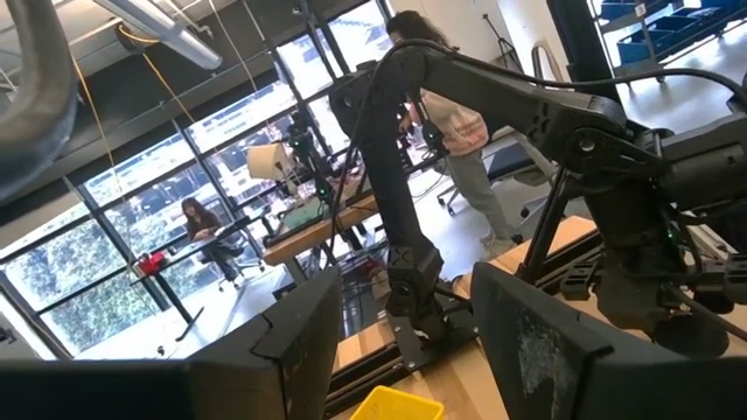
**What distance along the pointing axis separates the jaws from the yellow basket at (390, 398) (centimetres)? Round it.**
26 cm

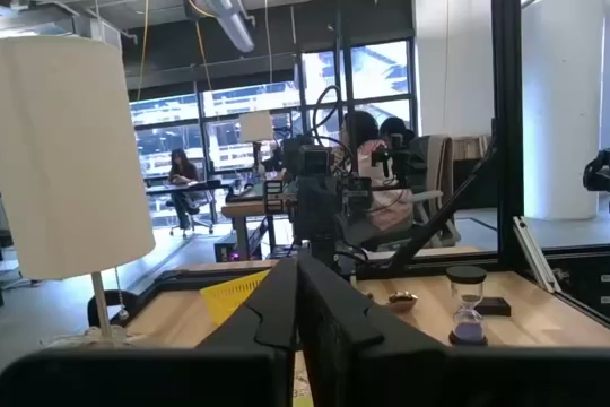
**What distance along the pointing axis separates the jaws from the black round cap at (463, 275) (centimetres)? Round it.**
30 cm

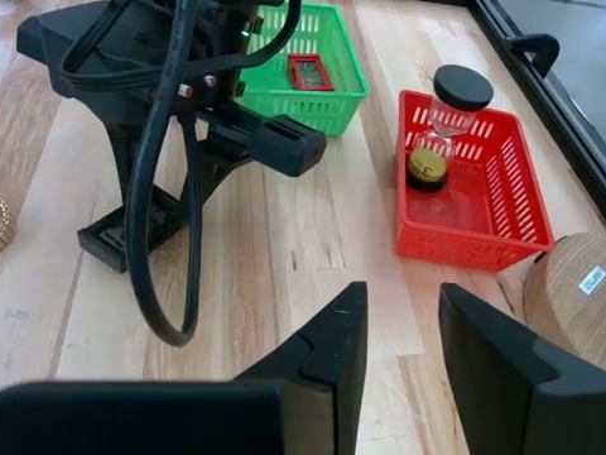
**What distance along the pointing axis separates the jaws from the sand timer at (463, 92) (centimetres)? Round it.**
22 cm

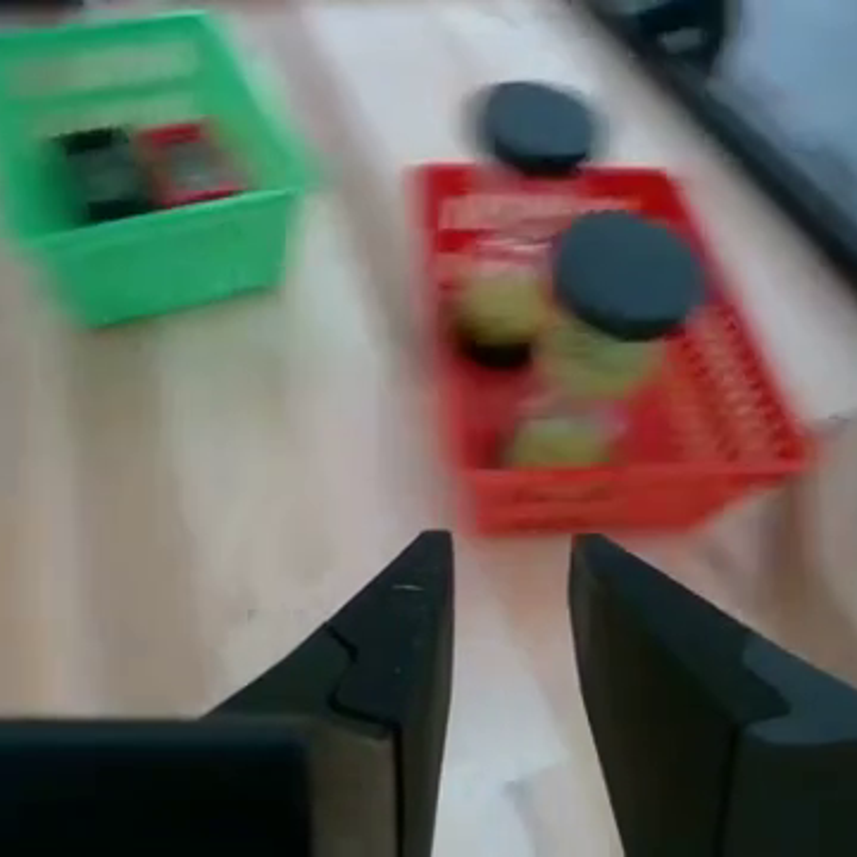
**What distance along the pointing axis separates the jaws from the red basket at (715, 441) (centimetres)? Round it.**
17 cm

